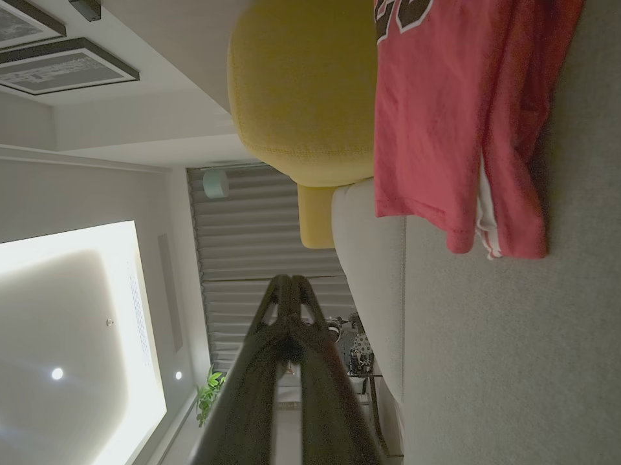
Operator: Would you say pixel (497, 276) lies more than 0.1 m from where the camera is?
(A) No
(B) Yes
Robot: B
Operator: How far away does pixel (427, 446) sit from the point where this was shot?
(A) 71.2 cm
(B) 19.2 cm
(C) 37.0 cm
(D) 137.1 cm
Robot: C
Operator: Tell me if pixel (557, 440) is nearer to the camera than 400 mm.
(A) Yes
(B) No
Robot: A
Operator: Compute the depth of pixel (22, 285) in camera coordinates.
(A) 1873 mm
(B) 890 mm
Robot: A
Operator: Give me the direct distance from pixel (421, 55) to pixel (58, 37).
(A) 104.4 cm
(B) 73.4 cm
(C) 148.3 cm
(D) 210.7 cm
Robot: C
